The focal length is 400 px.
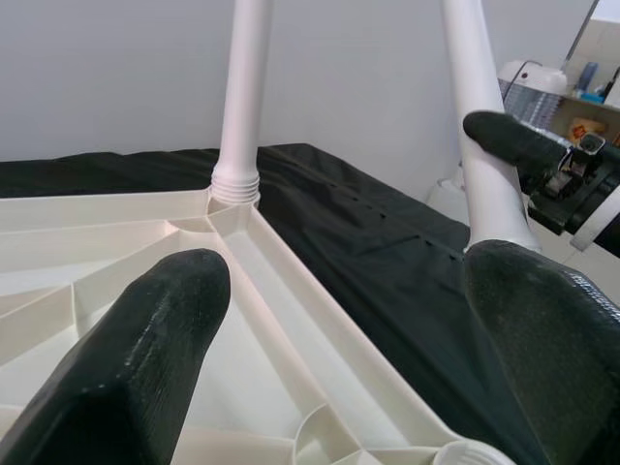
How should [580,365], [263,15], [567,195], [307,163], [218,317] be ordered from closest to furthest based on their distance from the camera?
[580,365], [218,317], [567,195], [263,15], [307,163]

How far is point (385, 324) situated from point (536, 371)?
32.9 cm

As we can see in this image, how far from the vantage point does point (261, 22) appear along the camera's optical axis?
0.356 meters

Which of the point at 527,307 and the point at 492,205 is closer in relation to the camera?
the point at 527,307

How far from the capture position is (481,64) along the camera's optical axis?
0.966 feet

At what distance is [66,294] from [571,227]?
327 millimetres

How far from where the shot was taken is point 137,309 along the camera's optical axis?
66 millimetres

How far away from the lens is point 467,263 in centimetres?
10.1

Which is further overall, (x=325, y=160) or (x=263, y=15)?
(x=325, y=160)

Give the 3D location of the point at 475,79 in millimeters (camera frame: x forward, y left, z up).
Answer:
(291, -120, 115)

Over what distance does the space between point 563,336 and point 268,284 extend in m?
0.318

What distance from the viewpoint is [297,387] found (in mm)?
260

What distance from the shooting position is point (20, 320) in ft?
0.793

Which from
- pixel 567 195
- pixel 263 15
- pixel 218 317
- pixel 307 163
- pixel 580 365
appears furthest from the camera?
pixel 307 163

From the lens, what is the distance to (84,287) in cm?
27.0

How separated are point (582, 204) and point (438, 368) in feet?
0.609

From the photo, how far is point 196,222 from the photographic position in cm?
38.1

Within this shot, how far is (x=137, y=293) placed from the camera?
0.072 meters

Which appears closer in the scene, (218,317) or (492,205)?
(218,317)

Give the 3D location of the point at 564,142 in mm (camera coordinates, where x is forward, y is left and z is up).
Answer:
(231, -149, 54)

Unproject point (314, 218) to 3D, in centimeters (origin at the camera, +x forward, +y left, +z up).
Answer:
(57.7, 0.0, 2.2)

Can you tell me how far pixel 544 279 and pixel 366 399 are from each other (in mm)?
216
